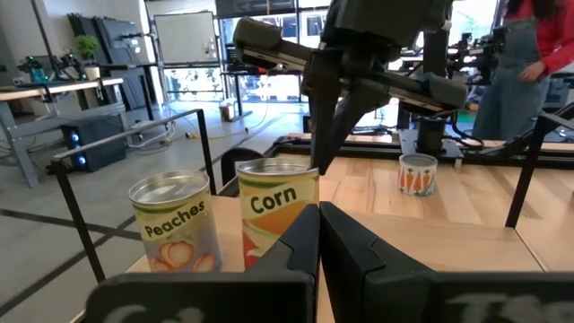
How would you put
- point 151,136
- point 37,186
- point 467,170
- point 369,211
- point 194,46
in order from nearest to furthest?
point 369,211 → point 467,170 → point 37,186 → point 151,136 → point 194,46

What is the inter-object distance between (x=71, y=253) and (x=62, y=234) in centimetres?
28.8

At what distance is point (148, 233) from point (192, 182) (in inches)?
2.21

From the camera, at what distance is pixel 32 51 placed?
140.30 inches

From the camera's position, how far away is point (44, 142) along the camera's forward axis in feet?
9.879

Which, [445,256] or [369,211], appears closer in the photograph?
[445,256]

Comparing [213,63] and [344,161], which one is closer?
[344,161]

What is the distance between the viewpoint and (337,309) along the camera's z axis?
0.079m

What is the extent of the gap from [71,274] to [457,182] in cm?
192.1

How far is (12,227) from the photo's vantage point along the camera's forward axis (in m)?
2.057

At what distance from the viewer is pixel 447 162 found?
634 millimetres

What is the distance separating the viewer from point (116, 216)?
2.100m

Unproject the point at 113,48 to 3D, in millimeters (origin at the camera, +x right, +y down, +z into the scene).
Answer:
(-2482, -1626, 4050)

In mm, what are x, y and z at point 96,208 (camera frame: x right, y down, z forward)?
(-1496, 342, 2228)

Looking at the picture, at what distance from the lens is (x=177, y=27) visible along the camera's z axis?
13.406 ft

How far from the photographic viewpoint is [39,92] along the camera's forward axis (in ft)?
8.888

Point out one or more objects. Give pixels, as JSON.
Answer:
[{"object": "person", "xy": [525, 54]}]

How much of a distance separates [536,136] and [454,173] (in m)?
0.301
